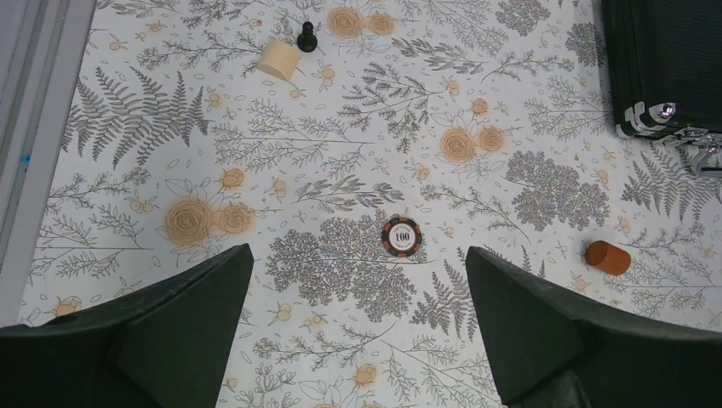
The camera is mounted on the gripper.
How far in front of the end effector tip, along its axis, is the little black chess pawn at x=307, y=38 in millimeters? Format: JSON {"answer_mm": 289}
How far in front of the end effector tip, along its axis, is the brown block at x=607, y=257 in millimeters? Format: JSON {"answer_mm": 116}
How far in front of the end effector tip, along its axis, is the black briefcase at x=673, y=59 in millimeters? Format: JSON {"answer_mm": 284}
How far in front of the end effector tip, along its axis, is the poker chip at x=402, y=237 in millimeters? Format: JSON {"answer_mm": 128}
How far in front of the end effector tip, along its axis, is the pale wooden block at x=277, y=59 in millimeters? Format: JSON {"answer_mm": 265}
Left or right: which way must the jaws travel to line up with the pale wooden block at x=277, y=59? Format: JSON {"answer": "left"}
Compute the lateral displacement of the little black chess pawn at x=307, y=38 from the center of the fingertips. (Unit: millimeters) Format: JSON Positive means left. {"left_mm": 54}
